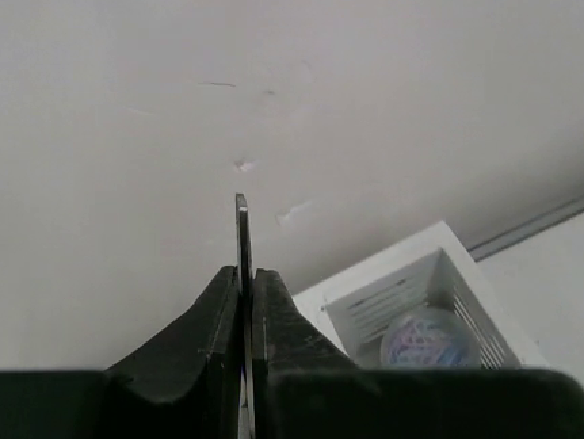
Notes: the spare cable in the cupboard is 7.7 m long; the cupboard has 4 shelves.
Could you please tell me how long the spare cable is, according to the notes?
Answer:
7.7 m long
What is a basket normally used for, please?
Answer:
Holding or storing things
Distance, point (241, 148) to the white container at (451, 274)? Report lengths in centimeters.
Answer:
13.9 cm
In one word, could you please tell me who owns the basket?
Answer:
Unknown
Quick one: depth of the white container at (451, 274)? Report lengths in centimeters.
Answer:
30.3 cm
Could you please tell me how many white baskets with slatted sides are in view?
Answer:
There is one white basket in view.
